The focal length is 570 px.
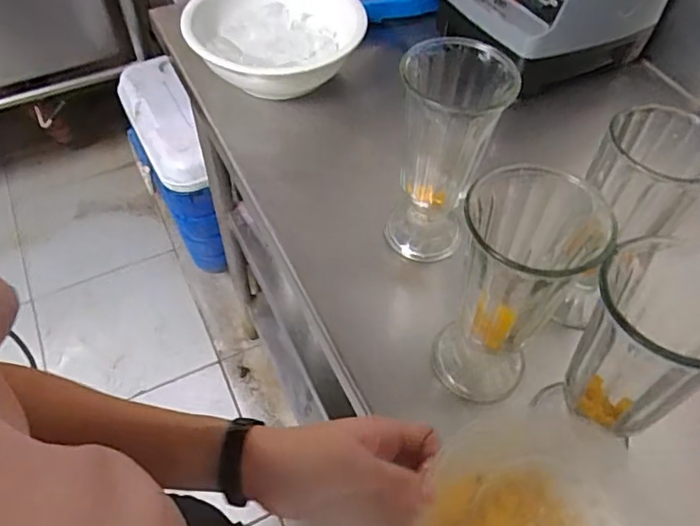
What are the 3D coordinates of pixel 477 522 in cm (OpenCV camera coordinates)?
(8.4, 17.1, 37.6)

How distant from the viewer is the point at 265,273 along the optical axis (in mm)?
1021

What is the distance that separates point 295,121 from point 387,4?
27.1 cm

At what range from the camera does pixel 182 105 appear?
125.4 cm

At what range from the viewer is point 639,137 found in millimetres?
416

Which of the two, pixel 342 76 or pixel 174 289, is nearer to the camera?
pixel 342 76

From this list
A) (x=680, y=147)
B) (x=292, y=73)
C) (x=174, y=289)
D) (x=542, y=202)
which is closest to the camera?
(x=542, y=202)

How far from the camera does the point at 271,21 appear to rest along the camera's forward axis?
69.6 centimetres

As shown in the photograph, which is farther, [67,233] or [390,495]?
[67,233]

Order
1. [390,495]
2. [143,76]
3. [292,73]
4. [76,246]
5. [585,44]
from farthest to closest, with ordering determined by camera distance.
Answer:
[76,246]
[143,76]
[585,44]
[292,73]
[390,495]

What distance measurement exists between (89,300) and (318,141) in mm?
1213

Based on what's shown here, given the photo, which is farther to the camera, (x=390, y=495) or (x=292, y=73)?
(x=292, y=73)

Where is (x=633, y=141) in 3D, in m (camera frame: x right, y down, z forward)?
(0.209, -0.090, 0.419)

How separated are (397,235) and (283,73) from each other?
0.216 meters

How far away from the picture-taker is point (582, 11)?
630 mm

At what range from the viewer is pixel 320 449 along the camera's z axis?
331 mm

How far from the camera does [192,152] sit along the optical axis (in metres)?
1.164

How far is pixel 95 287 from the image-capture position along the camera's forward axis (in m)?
1.646

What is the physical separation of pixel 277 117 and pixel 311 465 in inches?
17.76

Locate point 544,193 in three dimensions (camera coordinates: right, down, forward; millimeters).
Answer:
(124, -44, 363)

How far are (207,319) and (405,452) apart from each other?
1216 mm

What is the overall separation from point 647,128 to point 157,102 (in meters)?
1.154

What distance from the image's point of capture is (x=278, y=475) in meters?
0.328
